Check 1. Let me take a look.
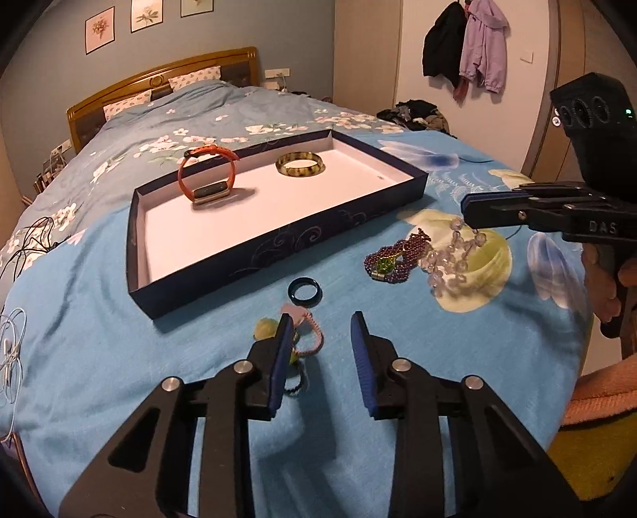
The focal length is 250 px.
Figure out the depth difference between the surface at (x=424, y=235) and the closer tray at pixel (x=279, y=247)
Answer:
The surface at (x=424, y=235) is farther from the camera than the tray at pixel (x=279, y=247) by 3.2 cm.
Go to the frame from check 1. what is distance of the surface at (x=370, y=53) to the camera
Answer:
Seen from the camera, the surface at (x=370, y=53) lies at a depth of 159.4 cm.
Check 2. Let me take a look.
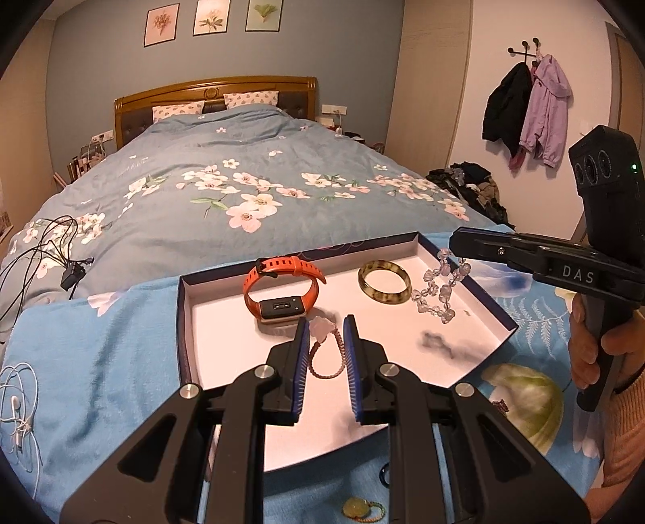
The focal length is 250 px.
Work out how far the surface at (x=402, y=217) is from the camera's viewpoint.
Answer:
By my estimate, the surface at (x=402, y=217) is 60.1 cm from the camera.
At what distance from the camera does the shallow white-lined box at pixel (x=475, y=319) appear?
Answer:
The estimated depth of the shallow white-lined box at pixel (x=475, y=319) from the camera is 24.3 cm.
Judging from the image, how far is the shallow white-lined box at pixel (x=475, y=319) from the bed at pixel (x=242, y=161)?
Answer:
A straight line from the shallow white-lined box at pixel (x=475, y=319) to the bed at pixel (x=242, y=161) would be 83.8 cm long.
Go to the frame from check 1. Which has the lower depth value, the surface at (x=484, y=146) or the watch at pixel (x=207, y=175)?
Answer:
Out of the surface at (x=484, y=146) and the watch at pixel (x=207, y=175), closest to the camera is the watch at pixel (x=207, y=175).
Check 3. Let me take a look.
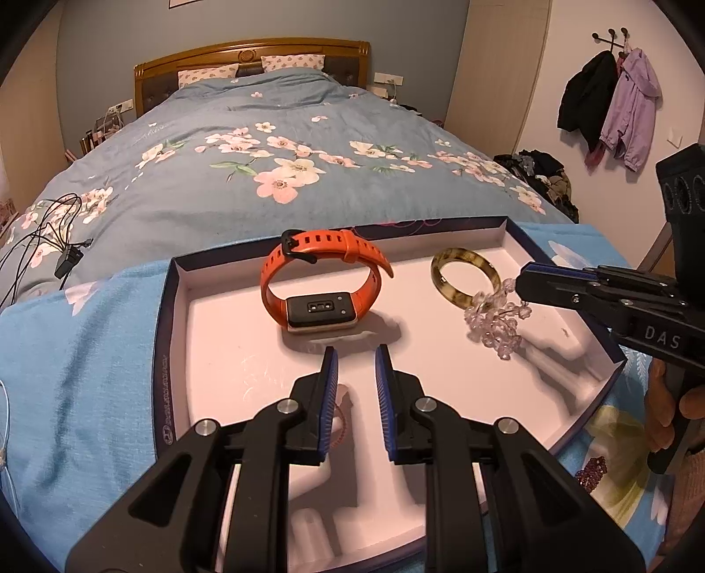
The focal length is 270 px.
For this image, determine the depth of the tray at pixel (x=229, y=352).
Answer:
The depth at the tray at pixel (x=229, y=352) is 14.3 cm.
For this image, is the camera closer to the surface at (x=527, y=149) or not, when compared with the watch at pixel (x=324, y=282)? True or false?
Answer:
False.
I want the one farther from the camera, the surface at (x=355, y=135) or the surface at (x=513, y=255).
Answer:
Between the surface at (x=513, y=255) and the surface at (x=355, y=135), the one that lies farther from the camera is the surface at (x=355, y=135).
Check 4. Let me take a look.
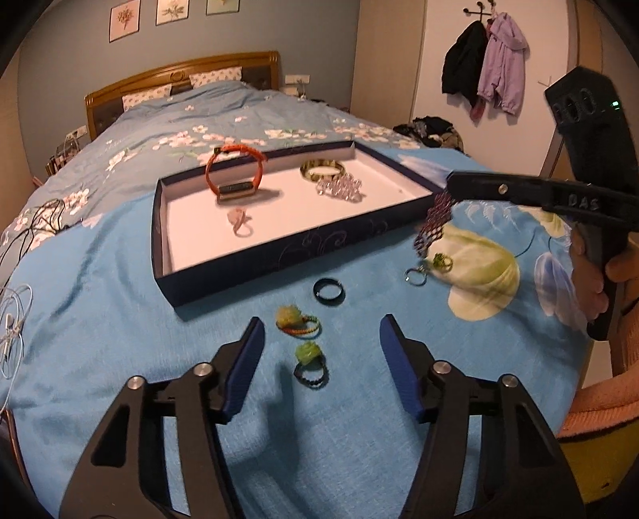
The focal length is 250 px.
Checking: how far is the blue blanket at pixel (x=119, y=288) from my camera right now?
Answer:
The distance from the camera to the blue blanket at pixel (x=119, y=288) is 15.8 cm.
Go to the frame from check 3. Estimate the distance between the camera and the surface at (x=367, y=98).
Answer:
The z-distance from the camera to the surface at (x=367, y=98) is 128.9 cm.
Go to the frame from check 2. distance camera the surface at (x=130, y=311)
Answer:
Measured from the camera, the surface at (x=130, y=311) is 19.5 cm away.
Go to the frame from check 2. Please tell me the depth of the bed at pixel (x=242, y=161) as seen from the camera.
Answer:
By my estimate, the bed at pixel (x=242, y=161) is 79.9 cm from the camera.
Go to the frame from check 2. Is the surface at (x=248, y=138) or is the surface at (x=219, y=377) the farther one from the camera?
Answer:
Seen from the camera, of the surface at (x=248, y=138) and the surface at (x=219, y=377) the further one is the surface at (x=248, y=138).
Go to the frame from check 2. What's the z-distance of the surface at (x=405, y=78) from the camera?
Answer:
The distance between the lens and the surface at (x=405, y=78) is 187.2 cm.
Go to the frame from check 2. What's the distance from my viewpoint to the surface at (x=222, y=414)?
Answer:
Seen from the camera, the surface at (x=222, y=414) lies at a depth of 6.4 cm.
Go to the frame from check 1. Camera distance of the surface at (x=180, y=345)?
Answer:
From the lens, the surface at (x=180, y=345) is about 13.4 cm away.
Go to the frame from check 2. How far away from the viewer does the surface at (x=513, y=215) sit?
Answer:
The camera's distance to the surface at (x=513, y=215) comes out to 130.2 cm.
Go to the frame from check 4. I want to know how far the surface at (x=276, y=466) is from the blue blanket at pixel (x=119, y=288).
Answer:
The 3D distance between the surface at (x=276, y=466) and the blue blanket at pixel (x=119, y=288) comes to 18.4 cm.
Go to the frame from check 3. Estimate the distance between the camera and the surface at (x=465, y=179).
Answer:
From the lens, the surface at (x=465, y=179) is about 59.6 cm away.
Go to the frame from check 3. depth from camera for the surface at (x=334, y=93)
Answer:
Measured from the camera, the surface at (x=334, y=93) is 131.4 cm away.
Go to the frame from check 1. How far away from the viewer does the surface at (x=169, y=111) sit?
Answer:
The surface at (x=169, y=111) lies at roughly 119.9 cm from the camera.
